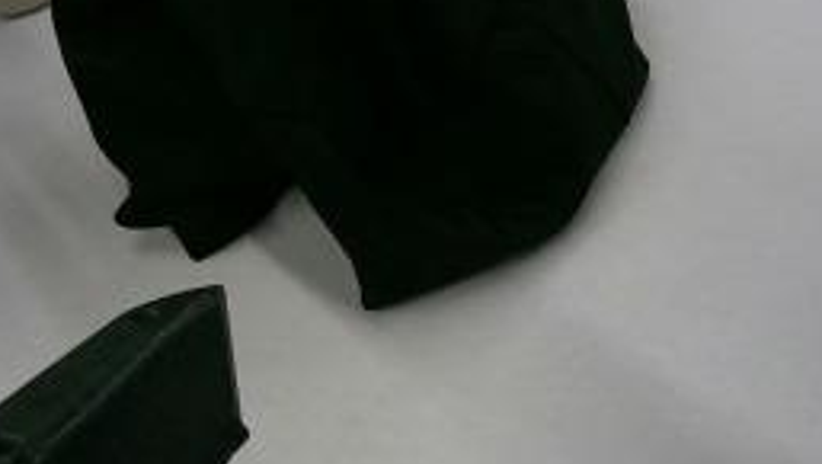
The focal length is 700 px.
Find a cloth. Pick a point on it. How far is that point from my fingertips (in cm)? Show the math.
Where the fingertips would meet: at (562, 299), depth: about 11.2 cm
Cloth: at (350, 36), depth: about 16.9 cm
Forward = object depth - fingertip depth = 16.9 - 11.2 = 5.7 cm
Right of the fingertips: about -4.7 cm
Down from the fingertips: about -6.1 cm
Total distance = sqrt(forward^2 + right^2 + down^2) = sqrt(5.7^2 + (-4.7)^2 + (-6.1)^2) = 9.6 cm
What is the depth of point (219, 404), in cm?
8.5
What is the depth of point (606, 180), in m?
0.208
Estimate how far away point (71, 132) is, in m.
0.296
